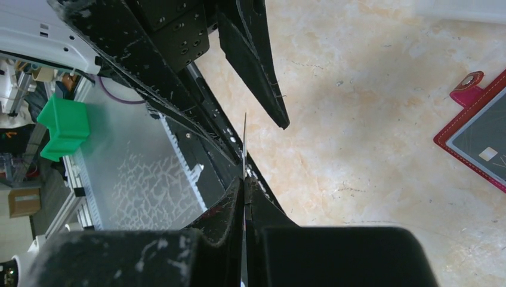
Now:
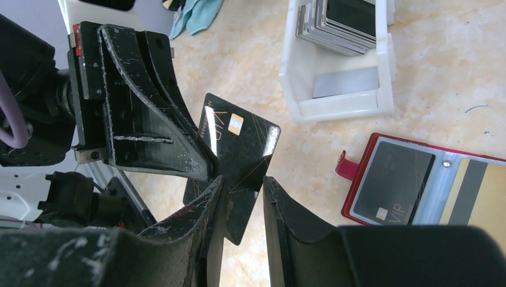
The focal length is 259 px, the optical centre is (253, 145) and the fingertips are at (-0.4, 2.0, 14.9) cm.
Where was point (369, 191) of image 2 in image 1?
[483, 126]
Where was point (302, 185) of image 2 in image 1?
[395, 95]
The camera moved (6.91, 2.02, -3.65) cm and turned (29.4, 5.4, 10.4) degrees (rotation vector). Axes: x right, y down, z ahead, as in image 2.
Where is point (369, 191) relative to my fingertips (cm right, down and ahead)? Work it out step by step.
In image 1: (483, 126)
Lens distortion: small
With the camera's turn undone = (483, 126) rotated by (-29.4, -5.4, -10.4) degrees = (459, 221)
Disparity in x = 459 - 369 = 90 px
Pixels from centre = 459 - 253 = 206 px
Depth = (focal length * move right - pixels from centre * move ahead) / disparity = (259 * 6.91 - 206 * (-3.65)) / 90 = (1789.69 - (-751.9)) / 90 = 2541.59 / 90 = 28.2 cm
Right of the camera = (x - centre x) * depth / focal length = (369 - 253) * 28.2 / 259 = 12.6 cm
Down from the camera = (y - centre y) * depth / focal length = (191 - 145) * 28.2 / 259 = 5.0 cm
From the fingertips = (right, down, depth) - fingertips = (12.6, 5.0, 28.2) - (-0.4, 2.0, 14.9) = (13.0, 3.0, 13.3) cm
Is that point where the fingertips would close? no
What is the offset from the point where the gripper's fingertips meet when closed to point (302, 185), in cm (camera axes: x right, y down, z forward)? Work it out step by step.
In image 1: (395, 95)
Lens distortion: small
With the camera's turn undone = (395, 95) rotated by (-29.4, -5.4, -10.4) degrees = (367, 207)
Disparity in x = 367 - 302 = 65 px
Pixels from centre = 367 - 253 = 114 px
Depth = (focal length * move right - pixels from centre * move ahead) / disparity = (259 * 6.91 - 114 * (-3.65)) / 65 = (1789.69 - (-416.1)) / 65 = 2205.79 / 65 = 33.9 cm
Right of the camera = (x - centre x) * depth / focal length = (302 - 253) * 33.9 / 259 = 6.4 cm
Down from the camera = (y - centre y) * depth / focal length = (185 - 145) * 33.9 / 259 = 5.2 cm
From the fingertips = (right, down, depth) - fingertips = (6.4, 5.2, 33.9) - (-0.4, 2.0, 14.9) = (6.8, 3.2, 19.0) cm
Is that point where the fingertips would close? no
